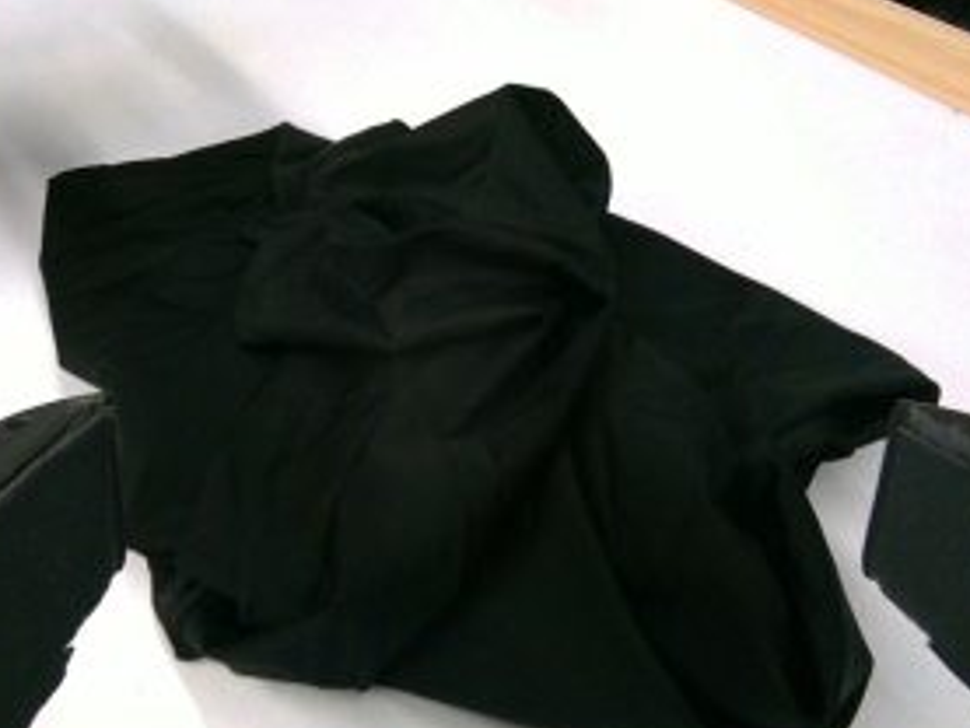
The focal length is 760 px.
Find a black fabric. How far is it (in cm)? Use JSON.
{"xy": [481, 418], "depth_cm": 18.1}
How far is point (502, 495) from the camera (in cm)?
16.7
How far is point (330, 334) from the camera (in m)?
0.211
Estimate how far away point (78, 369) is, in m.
0.233
